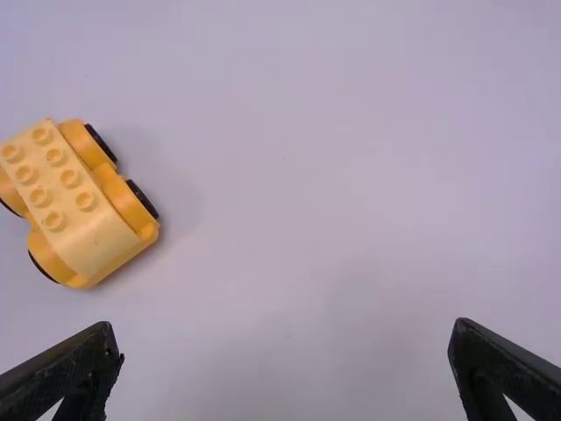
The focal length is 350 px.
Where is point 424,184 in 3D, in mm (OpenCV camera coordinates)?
(90, -19, 215)

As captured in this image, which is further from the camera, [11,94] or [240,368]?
[11,94]

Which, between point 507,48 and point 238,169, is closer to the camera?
point 238,169

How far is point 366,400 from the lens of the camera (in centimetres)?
17.1

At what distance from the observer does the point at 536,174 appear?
0.717 feet

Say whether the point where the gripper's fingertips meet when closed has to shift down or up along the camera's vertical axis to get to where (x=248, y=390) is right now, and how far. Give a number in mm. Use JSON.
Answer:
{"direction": "down", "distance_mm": 54}

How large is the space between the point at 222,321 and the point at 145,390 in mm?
50

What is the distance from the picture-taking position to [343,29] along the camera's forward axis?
0.26 meters

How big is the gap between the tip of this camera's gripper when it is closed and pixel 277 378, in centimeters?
9.3

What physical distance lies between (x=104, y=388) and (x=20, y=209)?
13.0cm

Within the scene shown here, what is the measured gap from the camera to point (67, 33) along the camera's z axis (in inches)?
10.03

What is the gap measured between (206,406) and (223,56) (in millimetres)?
225

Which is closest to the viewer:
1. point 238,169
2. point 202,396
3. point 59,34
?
point 202,396

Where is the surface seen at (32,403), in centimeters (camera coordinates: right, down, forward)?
(-4.7, 3.6, 6.5)

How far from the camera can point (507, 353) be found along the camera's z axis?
0.234 feet

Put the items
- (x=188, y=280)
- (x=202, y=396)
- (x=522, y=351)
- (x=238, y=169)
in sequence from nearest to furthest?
(x=522, y=351) → (x=202, y=396) → (x=188, y=280) → (x=238, y=169)

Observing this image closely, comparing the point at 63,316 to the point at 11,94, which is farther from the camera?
the point at 11,94

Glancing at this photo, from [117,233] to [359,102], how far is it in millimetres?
174

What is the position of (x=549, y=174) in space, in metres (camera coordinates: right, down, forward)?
(0.172, -0.025, 0.219)

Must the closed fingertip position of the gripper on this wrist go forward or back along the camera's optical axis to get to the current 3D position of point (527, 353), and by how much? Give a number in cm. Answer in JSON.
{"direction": "back", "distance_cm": 2.3}

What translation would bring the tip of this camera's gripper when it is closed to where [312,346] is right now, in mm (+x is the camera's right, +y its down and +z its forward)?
(15, 35, 85)

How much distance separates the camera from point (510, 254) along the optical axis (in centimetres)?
19.9

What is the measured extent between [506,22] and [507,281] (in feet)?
0.68

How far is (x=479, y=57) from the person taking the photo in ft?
0.83

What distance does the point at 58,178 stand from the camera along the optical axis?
16.8 centimetres

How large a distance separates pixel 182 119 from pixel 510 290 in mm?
225

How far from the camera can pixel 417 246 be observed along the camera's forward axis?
0.20 m
